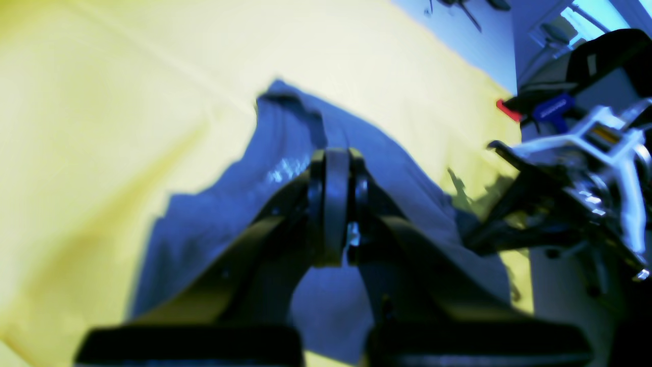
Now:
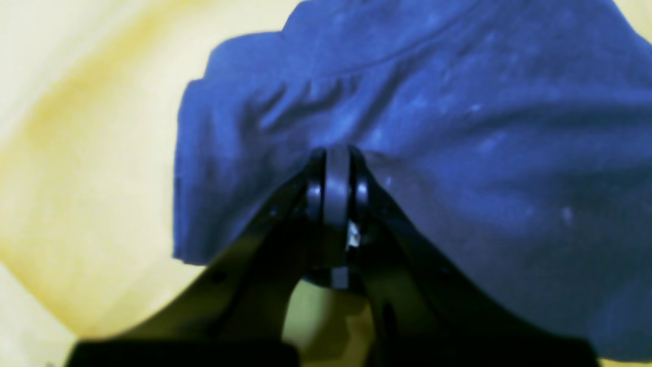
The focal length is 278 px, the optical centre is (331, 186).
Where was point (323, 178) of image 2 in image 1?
on the gripper
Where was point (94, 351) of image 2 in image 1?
on the gripper
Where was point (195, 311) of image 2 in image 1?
on the gripper
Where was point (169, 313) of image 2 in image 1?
on the gripper
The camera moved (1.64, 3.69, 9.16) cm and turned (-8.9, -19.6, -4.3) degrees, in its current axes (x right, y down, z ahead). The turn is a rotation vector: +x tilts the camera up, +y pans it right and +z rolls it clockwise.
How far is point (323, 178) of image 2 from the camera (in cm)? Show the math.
Same point in image 1: it moves with the camera, so can't triangulate
Estimated depth ≈ 9.8 cm
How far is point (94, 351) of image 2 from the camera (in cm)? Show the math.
Same point in image 1: it moves with the camera, so can't triangulate
Estimated depth ≈ 4.0 cm
